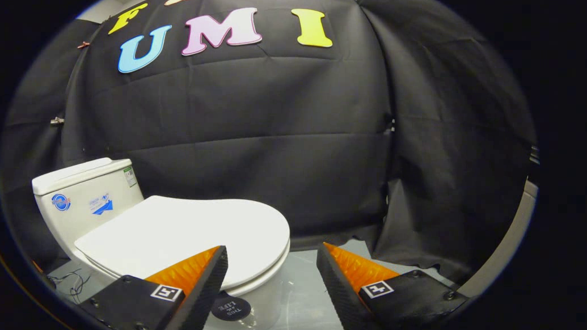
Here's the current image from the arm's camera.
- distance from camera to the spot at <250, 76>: 25.5 inches
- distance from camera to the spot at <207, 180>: 27.2 inches
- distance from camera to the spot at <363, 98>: 29.3 inches
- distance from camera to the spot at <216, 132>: 26.2 inches
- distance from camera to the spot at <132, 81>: 20.8 inches
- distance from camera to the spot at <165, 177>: 25.5 inches
